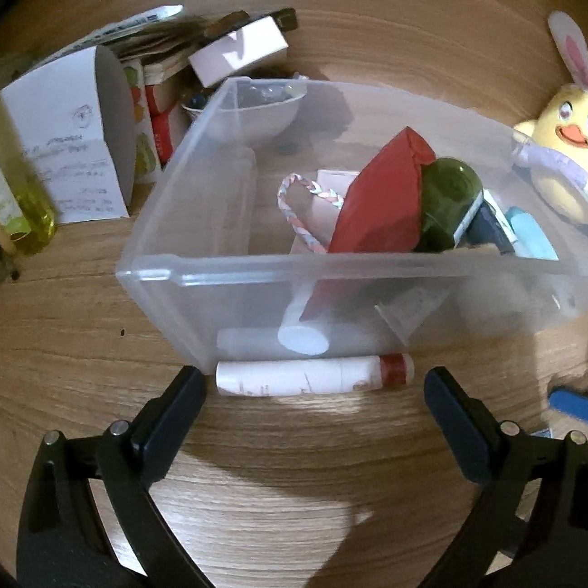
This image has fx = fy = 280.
Prompt: Estimate the distance from the camera to the white tube at (310, 374).
Response: 0.11 m

Prompt: Does the white tube at (310, 374) stretch wider than 0.033 m?
Response: no

